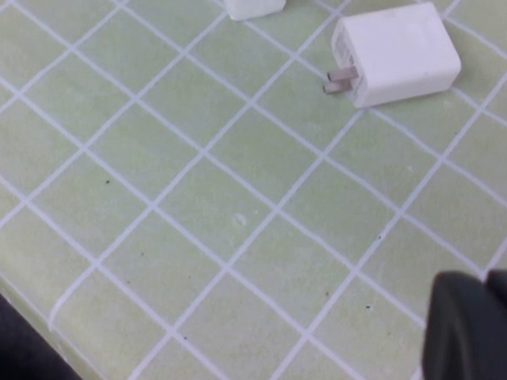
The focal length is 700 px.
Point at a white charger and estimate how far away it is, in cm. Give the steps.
Position in the image: (393, 54)
Endpoints: (338, 65), (452, 43)
Size in the image = √((452 − 338)² + (65 − 43)²) = 116 px
Physical size ≈ 6.0 cm
Depth = focal length × physical size / size in the image = 700 × 6.0 / 116 = 36.2 cm
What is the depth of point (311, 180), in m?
0.367
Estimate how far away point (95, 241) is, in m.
0.348
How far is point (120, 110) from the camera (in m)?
0.381
